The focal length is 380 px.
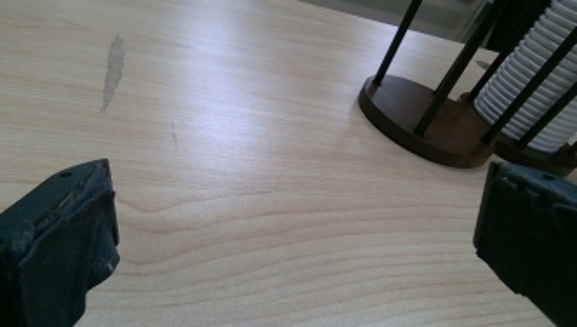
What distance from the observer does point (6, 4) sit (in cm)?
23.4

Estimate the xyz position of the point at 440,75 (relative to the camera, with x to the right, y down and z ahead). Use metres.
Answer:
(0.168, -0.097, 0.434)

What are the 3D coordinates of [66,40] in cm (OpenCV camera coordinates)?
(-13.9, -7.7, 22.6)

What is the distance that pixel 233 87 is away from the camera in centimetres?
25.3

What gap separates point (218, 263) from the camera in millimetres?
144

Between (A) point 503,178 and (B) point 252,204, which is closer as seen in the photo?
(A) point 503,178

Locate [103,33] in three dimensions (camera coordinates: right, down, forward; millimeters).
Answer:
(-126, -89, 248)

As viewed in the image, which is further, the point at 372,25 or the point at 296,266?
the point at 372,25

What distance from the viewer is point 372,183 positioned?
0.732ft

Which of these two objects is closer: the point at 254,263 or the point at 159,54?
the point at 254,263

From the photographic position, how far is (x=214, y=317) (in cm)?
12.7

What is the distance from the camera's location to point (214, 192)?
172mm

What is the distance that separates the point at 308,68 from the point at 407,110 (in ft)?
0.29

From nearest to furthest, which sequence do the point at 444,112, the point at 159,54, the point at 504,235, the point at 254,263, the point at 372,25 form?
the point at 504,235, the point at 254,263, the point at 159,54, the point at 444,112, the point at 372,25

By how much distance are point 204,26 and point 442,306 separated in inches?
10.54

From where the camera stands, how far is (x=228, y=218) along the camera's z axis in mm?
164

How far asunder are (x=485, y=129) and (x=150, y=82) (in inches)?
10.18

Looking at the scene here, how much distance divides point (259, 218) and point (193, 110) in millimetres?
84

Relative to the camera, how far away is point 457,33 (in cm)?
191.5

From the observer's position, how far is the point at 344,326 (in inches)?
5.65

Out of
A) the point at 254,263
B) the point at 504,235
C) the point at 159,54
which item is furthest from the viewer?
the point at 159,54

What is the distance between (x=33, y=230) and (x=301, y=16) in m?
0.42

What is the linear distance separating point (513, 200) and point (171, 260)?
110mm
